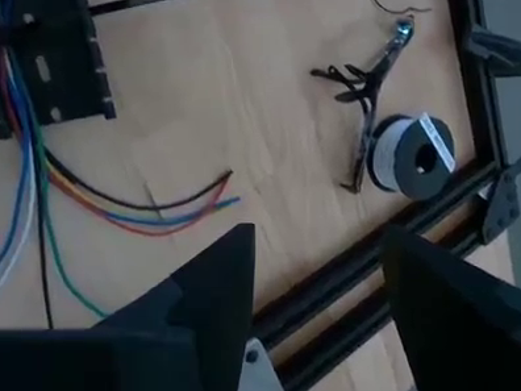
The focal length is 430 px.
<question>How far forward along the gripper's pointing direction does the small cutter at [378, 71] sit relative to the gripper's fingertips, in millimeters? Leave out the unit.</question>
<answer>246</answer>
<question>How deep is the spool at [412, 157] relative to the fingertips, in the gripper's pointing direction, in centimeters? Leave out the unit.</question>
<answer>22.5</answer>
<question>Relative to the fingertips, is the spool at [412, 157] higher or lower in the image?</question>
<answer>Higher.</answer>
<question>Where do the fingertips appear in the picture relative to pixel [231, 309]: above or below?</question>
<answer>Above.</answer>
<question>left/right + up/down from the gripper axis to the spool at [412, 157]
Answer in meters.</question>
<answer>right 0.098 / down 0.056</answer>
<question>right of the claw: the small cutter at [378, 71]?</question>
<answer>Yes.</answer>
